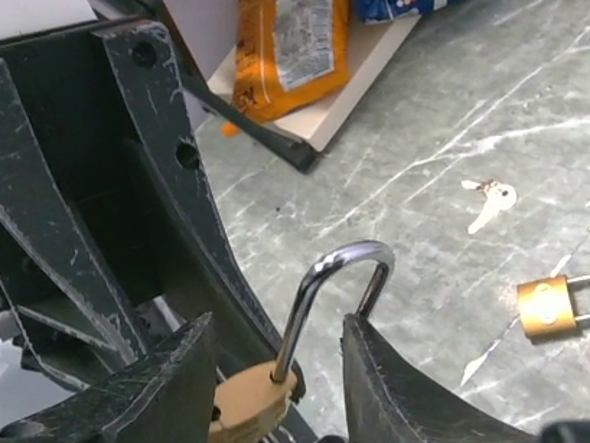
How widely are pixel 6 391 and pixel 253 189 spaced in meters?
0.435

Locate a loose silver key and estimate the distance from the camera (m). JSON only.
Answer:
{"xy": [489, 199], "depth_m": 0.429}

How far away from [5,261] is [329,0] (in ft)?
1.536

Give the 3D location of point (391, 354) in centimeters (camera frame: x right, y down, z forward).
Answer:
(1.9, 2.6, 11.0)

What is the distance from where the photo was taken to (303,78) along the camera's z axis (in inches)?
21.81

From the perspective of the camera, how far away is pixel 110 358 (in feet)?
0.549

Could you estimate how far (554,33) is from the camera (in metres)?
0.469

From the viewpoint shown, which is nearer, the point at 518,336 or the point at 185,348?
the point at 185,348

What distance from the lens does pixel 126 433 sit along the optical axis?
0.240 ft

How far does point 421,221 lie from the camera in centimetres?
45.9

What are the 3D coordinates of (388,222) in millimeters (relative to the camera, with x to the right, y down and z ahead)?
(79, 2, 479)

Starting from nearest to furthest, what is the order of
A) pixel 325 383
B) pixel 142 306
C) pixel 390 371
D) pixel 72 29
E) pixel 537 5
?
pixel 390 371
pixel 72 29
pixel 142 306
pixel 325 383
pixel 537 5

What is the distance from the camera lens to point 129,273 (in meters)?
0.196

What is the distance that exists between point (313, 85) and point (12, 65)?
16.30 inches

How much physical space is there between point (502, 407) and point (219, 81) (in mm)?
515

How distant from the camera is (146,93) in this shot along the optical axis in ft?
0.569

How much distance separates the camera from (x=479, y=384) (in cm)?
36.5

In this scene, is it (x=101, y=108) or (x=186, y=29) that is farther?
(x=186, y=29)
